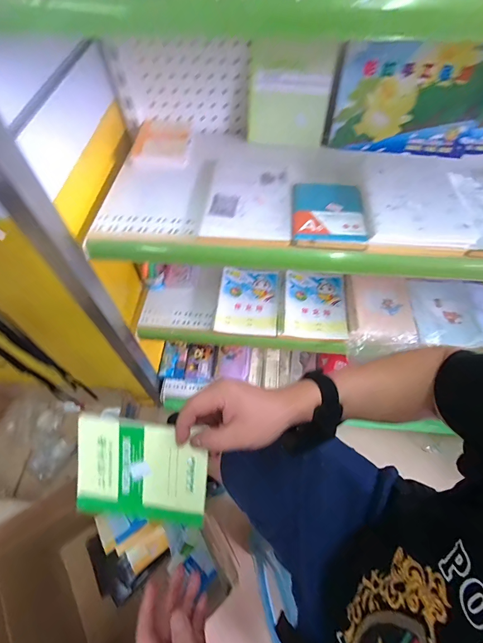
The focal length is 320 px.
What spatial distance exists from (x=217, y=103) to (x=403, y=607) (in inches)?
31.65

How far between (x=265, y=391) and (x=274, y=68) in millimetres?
582

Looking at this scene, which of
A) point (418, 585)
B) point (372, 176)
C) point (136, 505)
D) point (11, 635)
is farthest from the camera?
point (11, 635)

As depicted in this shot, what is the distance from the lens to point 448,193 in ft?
1.640

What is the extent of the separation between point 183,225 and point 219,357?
54.6cm

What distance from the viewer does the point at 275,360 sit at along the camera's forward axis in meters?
1.002

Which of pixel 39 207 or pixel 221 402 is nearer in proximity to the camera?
pixel 221 402

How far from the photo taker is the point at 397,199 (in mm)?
485

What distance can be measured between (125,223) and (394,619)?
1.953 feet

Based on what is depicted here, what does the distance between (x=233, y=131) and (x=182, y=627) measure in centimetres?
78.8

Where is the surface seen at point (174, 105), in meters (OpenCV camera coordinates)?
(-0.136, -0.439, 0.642)

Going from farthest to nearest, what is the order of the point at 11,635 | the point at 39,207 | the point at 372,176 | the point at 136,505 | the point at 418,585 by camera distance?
the point at 11,635 > the point at 372,176 > the point at 39,207 > the point at 136,505 > the point at 418,585

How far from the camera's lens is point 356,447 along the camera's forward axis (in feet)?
2.321

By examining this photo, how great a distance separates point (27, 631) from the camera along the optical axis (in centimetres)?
65.3

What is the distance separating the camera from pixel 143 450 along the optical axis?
0.328m

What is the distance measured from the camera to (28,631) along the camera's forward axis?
65.3cm

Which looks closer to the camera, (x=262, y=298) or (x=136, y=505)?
(x=136, y=505)

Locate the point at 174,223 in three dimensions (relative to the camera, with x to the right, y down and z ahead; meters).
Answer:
(-0.109, -0.161, 0.519)

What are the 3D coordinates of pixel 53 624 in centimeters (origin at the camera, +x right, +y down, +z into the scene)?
(-42.7, 69.1, 72.1)

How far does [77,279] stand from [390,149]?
63.3cm

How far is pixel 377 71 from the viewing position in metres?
0.559

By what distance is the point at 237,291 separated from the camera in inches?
30.24
